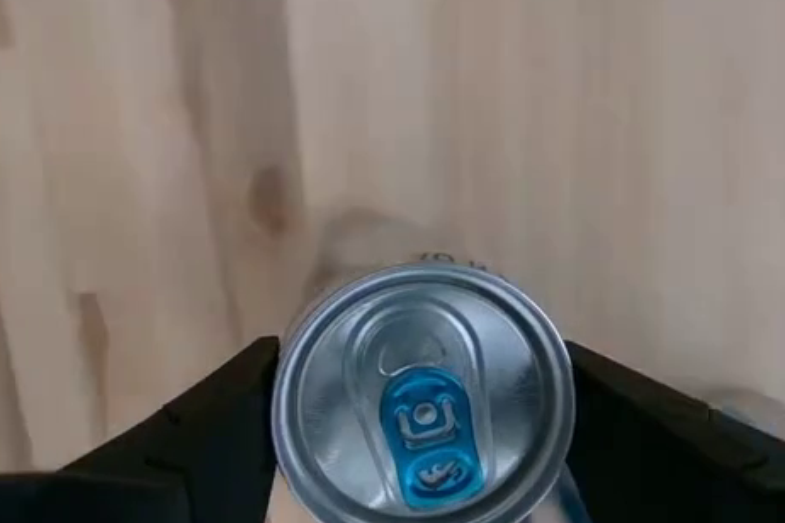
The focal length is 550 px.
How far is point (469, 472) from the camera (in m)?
0.092
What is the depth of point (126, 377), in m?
0.292
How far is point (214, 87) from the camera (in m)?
0.262
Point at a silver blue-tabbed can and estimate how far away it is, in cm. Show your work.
Position in the image: (423, 411)
Opposite edges: (277, 457), (568, 361)
Span in the image = √((568 − 277)² + (457 − 361)²) = 306 px
Actual span ≈ 5.1 cm
Depth = focal length × actual span / span in the image = 550 × 5.1 / 306 = 9.2 cm
